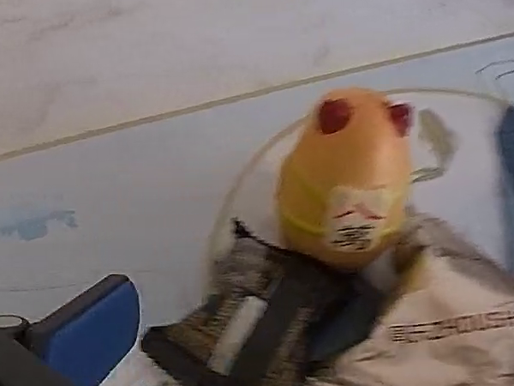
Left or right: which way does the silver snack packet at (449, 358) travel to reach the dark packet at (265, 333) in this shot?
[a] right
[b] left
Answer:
[b]
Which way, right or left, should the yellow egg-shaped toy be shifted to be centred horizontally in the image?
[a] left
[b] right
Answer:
[a]
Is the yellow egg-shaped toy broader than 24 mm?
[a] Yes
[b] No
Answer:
[a]
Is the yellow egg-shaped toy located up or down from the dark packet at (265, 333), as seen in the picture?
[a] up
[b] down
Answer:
[a]
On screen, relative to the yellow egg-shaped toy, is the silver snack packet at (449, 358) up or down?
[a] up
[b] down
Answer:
[b]
